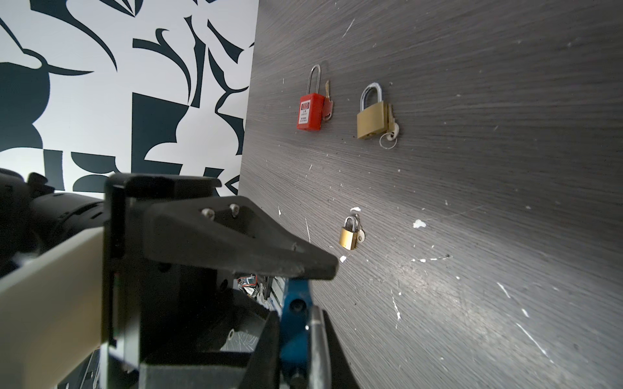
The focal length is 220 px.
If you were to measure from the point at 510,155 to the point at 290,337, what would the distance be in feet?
0.550

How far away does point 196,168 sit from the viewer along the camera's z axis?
703mm

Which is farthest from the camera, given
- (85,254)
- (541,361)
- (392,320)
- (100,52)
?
(100,52)

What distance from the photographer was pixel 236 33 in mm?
648

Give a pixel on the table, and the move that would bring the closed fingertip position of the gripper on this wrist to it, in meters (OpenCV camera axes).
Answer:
[472, 168], offset (0.126, -0.069, 0.062)

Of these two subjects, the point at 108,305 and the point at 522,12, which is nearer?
the point at 108,305

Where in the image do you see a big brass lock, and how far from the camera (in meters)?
(370, 117), 0.227 meters

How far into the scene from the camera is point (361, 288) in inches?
9.49

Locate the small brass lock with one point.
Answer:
(348, 234)

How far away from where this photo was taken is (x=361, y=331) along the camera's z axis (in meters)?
0.238

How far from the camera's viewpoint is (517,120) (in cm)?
13.7

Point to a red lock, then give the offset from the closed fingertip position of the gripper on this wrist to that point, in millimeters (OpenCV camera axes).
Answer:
(310,111), offset (19, -164, 217)

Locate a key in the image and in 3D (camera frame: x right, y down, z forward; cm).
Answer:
(329, 104), at (4.4, -12.0, 30.5)

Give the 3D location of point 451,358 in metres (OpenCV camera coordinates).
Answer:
(0.115, 0.113, 0.162)

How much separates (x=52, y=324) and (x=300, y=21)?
469 mm

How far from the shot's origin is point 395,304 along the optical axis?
0.670ft

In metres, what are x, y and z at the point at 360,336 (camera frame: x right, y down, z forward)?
(0.069, 0.144, 0.239)

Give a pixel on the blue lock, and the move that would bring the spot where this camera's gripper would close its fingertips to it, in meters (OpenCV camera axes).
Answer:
(297, 296), offset (0.001, -0.014, -0.009)

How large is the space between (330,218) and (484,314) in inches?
6.90

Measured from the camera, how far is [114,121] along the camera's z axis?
58.0cm

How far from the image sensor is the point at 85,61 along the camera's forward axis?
20.70 inches

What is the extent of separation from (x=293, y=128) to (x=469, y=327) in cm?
34.3

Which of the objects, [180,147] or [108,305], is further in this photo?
[180,147]
